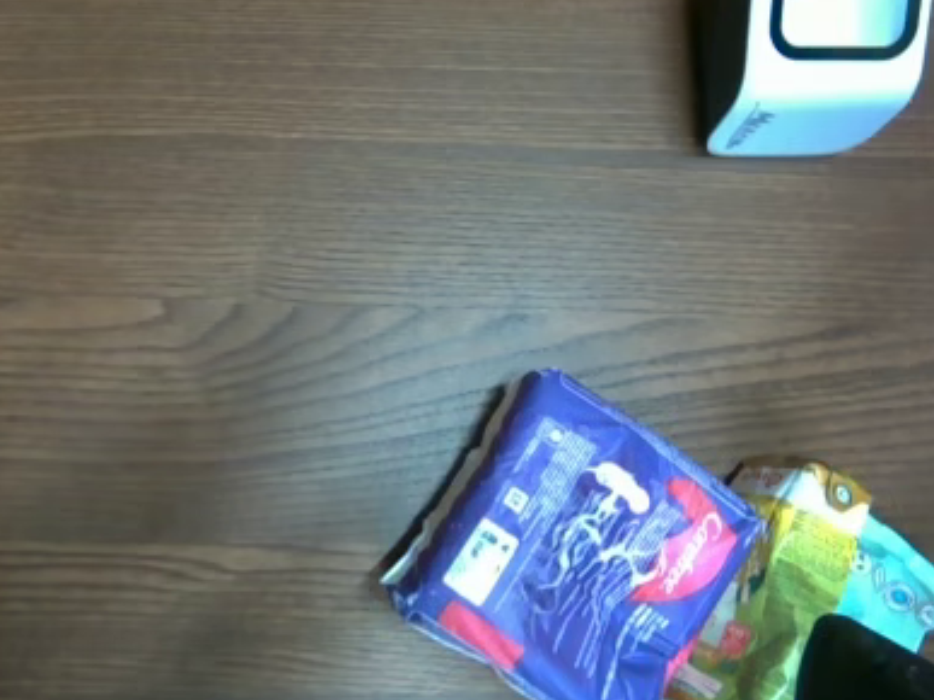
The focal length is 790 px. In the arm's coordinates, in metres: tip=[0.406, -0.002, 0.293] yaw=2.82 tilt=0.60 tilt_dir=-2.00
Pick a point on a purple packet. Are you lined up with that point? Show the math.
Purple packet: pixel (565, 570)
Where the gripper would land if lowered vertically: (326, 532)
Offset right in the picture: about 0.102 m
Offset up in the picture: about -0.013 m
Picture right, in the arm's axes = (cos(yaw), sin(yaw)) = (cos(2.82), sin(2.82)) = (-0.949, 0.316)
Picture up, in the arm's axes = (-sin(yaw), cos(yaw)) = (-0.316, -0.949)
Move = offset right * picture right + offset up * picture up = 0.102 * (-0.949, 0.316) + (-0.013) * (-0.316, -0.949) = (-0.093, 0.045) m
New position = tip + move = (0.406, -0.002) + (-0.093, 0.045) = (0.313, 0.043) m
Distance to move = sqrt((-0.093)^2 + 0.045^2) = 0.103 m
Lined up (within 0.02 m)? 0.103 >= 0.02, so no
